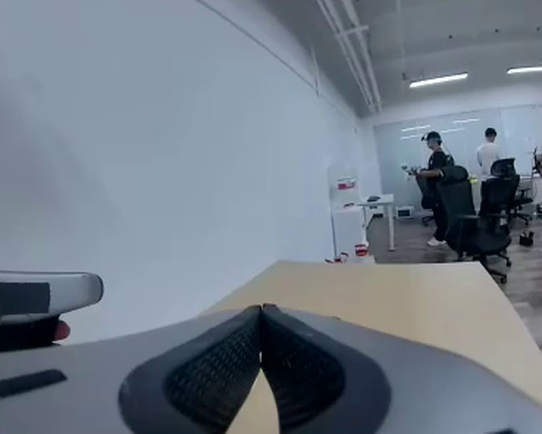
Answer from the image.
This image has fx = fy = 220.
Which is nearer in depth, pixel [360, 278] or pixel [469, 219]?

Going with pixel [360, 278].

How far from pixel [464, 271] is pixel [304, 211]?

Estimated: 1052 millimetres.

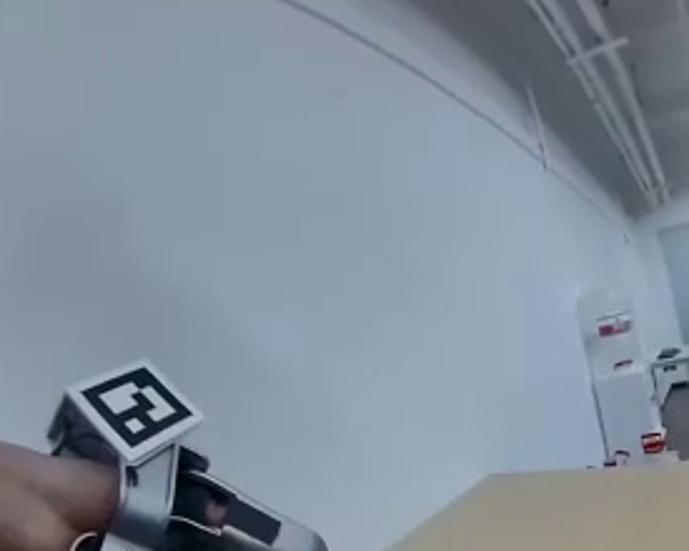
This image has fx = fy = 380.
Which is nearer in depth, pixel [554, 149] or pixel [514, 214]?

Going with pixel [514, 214].

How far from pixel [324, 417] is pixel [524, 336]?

Estimated: 874 millimetres.

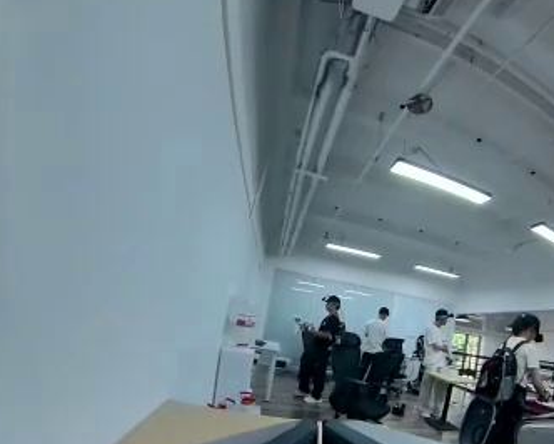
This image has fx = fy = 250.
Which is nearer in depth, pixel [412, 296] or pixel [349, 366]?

Going with pixel [349, 366].

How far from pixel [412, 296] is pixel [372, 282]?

Estimated: 836 millimetres.

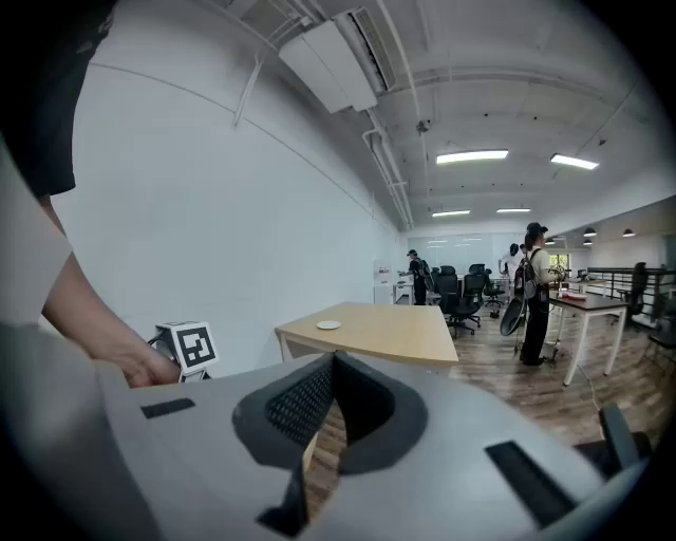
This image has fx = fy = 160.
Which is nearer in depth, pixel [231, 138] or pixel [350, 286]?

Going with pixel [231, 138].

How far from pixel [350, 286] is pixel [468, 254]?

Estimated: 4830 millimetres.

